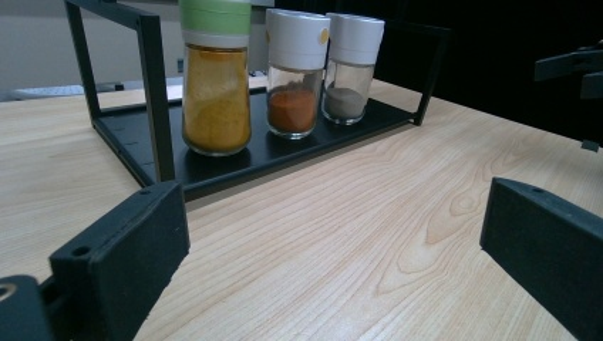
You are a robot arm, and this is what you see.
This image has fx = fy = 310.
how much farther the yellow spice jar near (x=215, y=78) is than the spot at (x=179, y=274) ... 73 millimetres.
camera-to-rack near (x=285, y=152) distance ... 341 millimetres.
the spot at (x=33, y=256) distance from lens ... 203 millimetres.
direct distance the yellow spice jar near (x=215, y=78)–the rack near (x=285, y=152) ... 108 millimetres.
the spot at (x=546, y=220) depth value ... 73 millimetres.
less depth (the spot at (x=406, y=252) vs the spot at (x=344, y=195)) ... The spot at (x=406, y=252).
greater camera distance (the spot at (x=428, y=97), the spot at (x=514, y=232)) ... The spot at (x=428, y=97).
straight-line distance the spot at (x=344, y=195) to the spot at (x=33, y=256) ... 244 millimetres.
